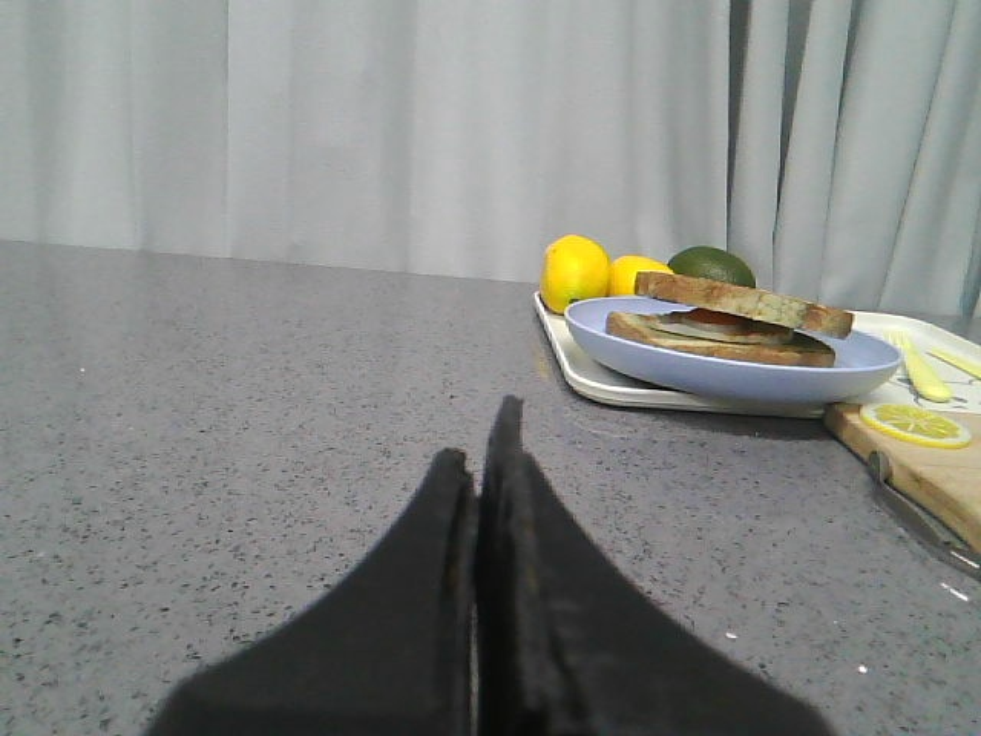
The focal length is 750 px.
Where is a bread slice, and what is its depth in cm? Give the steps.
Location: (761, 305)
Opposite edges: (636, 278), (852, 325)
Apparent span = sqrt((852 - 636)^2 + (325 - 278)^2) = 221 px
Real span ≈ 14.1 cm
Distance = focal length * real span / apparent span = 750 * 14.1 / 221 = 47.9 cm
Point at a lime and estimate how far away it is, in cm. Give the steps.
Location: (702, 261)
Opposite edges: (673, 256), (751, 270)
Apparent span = sqrt((751 - 673)^2 + (270 - 256)^2) = 79 px
Real span ≈ 6.9 cm
Distance = focal length * real span / apparent span = 750 * 6.9 / 79 = 65.5 cm
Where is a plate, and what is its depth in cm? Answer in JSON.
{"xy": [846, 382], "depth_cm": 43.8}
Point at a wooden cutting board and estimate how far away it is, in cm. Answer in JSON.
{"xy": [941, 479], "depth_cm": 37.4}
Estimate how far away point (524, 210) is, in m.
0.786
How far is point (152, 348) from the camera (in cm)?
50.4
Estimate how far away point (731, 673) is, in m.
0.063
